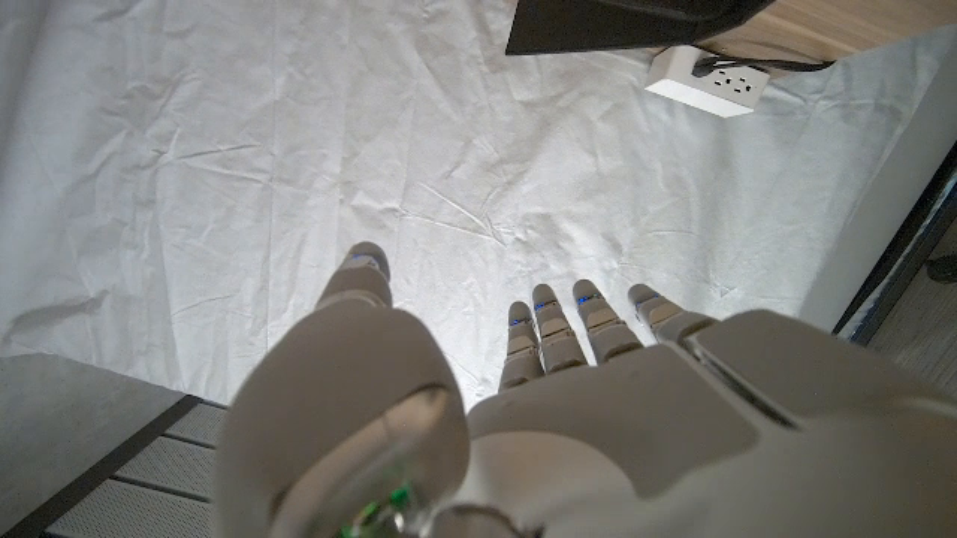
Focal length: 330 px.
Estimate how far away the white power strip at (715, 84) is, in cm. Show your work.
Real size ≈ 15.2 cm
Opposite edges: (652, 62), (757, 99)
Size in the image = √((757 - 652)² + (99 - 62)²) = 111 px
Depth = focal length × real size / size in the image = 330 × 15.2 / 111 = 45.2 cm
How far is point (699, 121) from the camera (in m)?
0.539
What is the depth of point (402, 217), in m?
0.596
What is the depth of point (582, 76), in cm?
52.8
